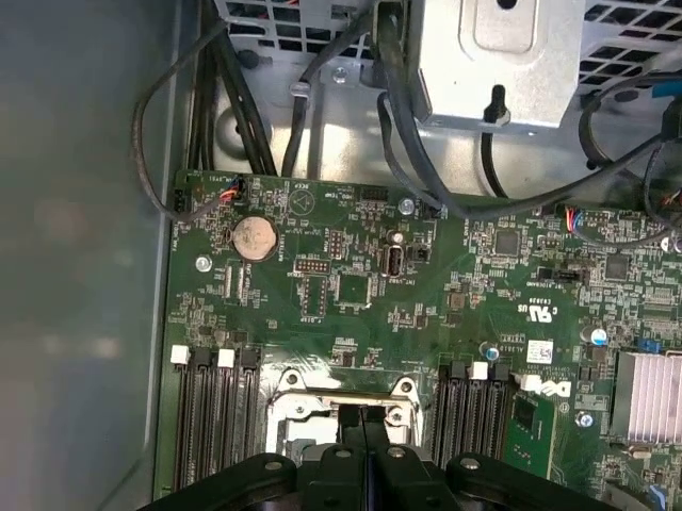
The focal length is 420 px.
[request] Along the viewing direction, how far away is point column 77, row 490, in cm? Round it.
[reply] 14 centimeters.
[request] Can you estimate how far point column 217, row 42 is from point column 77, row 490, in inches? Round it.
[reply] 8 inches.
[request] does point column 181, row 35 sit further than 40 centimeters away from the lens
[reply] No.
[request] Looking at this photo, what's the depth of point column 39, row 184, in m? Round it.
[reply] 0.11 meters.
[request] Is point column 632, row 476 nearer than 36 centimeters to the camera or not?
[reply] Yes.
